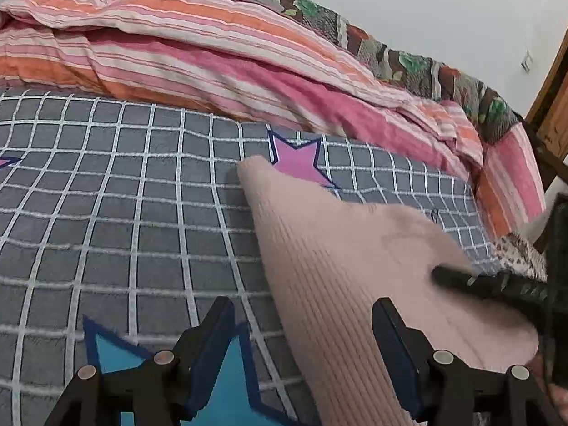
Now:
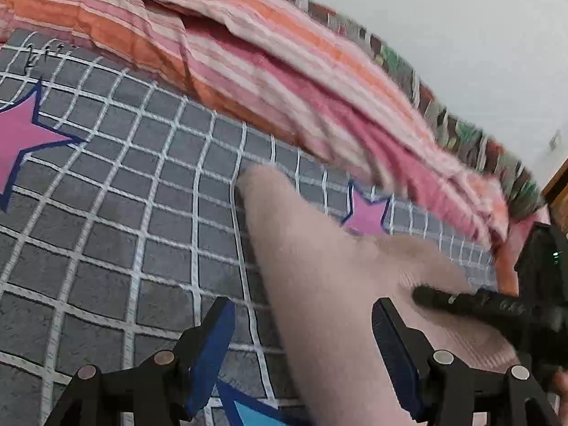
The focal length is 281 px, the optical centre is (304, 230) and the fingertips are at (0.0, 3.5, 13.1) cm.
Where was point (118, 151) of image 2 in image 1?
[47, 158]
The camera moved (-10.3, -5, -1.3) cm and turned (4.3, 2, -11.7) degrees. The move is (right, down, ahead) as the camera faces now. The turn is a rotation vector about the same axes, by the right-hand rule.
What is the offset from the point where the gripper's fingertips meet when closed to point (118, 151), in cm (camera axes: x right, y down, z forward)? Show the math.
Same point in image 1: (47, 158)
Lens distortion: too large to triangulate
Estimated depth: about 22.4 cm
Right of the camera: about -18.4 cm
Down from the camera: about -7.8 cm
Offset = (right, down, depth) - fingertips = (-18.4, -7.8, 22.4) - (0.0, 3.5, 13.1) = (-18.4, -11.3, 9.3) cm
Between the fingers? no
